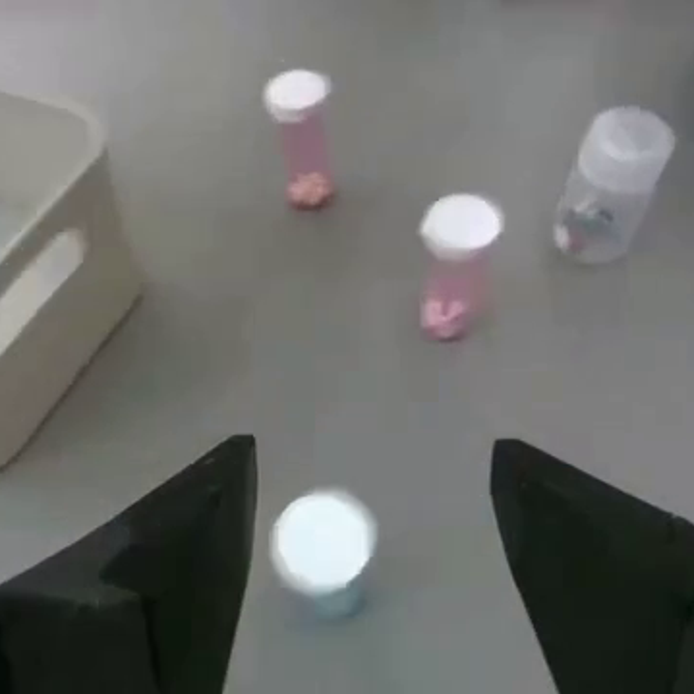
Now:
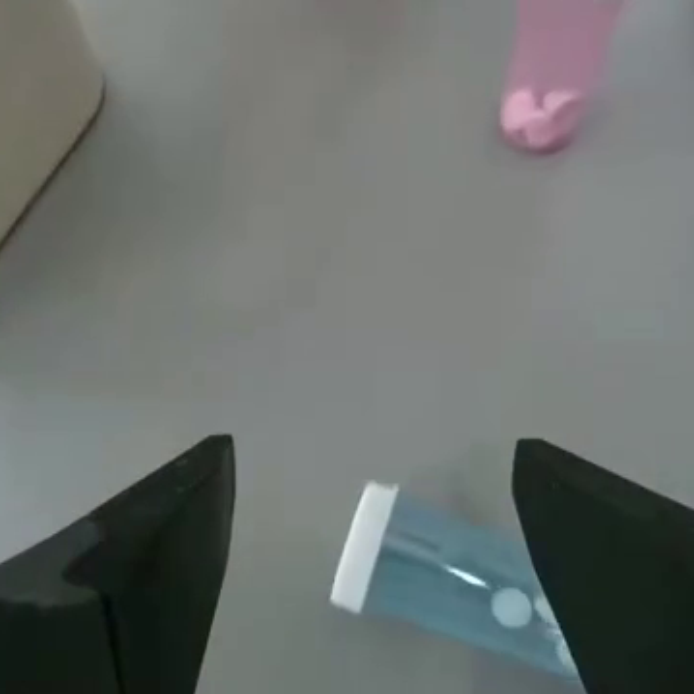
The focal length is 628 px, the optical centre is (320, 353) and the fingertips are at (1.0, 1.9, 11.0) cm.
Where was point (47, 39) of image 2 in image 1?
[118, 259]
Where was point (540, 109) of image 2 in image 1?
[445, 315]
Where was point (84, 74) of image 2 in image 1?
[135, 276]
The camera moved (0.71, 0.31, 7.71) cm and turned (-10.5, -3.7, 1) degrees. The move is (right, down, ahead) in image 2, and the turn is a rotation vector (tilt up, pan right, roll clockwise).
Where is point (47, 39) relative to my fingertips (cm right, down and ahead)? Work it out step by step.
In image 1: (118, 259)
Lens distortion: small
Without the rotation = (118, 259) rotated by (10.5, 3.7, -1) degrees = (151, 143)
Shift in x = 151 - 47 = 104 px
Pixels from centre = 151 - 320 = -169 px
Depth = (focal length * move right - pixels from centre * move ahead) / shift = (628 * 0.71 - (-169) * 7.71) / 104 = (445.88 - (-1302.99)) / 104 = 1748.87 / 104 = 16.8 cm
Right of the camera = (x - centre x) * depth / focal length = (47 - 320) * 16.8 / 628 = -7.3 cm
Down from the camera = (y - centre y) * depth / focal length = (39 - 353) * 16.8 / 628 = -8.4 cm
Offset = (right, down, depth) - fingertips = (-7.3, -8.4, 16.8) - (1.0, 1.9, 11.0) = (-8.3, -10.3, 5.8) cm
Between the fingers? no
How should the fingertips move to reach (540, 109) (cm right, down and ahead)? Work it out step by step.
In image 1: (445, 315)
Lens distortion: small
Without the rotation = (445, 315) rotated by (10.5, 3.7, -1) degrees = (490, 193)
Shift in y = 193 - 109 = 84 px
Pixels from centre = 193 - 353 = -160 px
Depth = (focal length * move down - pixels from centre * move ahead) / shift = (628 * 0.31 - (-160) * 7.71) / 84 = (194.68 - (-1233.6)) / 84 = 1428.28 / 84 = 17.0 cm
Right of the camera = (x - centre x) * depth / focal length = (540 - 320) * 17.0 / 628 = 6.0 cm
Down from the camera = (y - centre y) * depth / focal length = (109 - 353) * 17.0 / 628 = -6.6 cm
Offset = (right, down, depth) - fingertips = (6.0, -6.6, 17.0) - (1.0, 1.9, 11.0) = (5.0, -8.5, 6.0) cm
Between the fingers? no
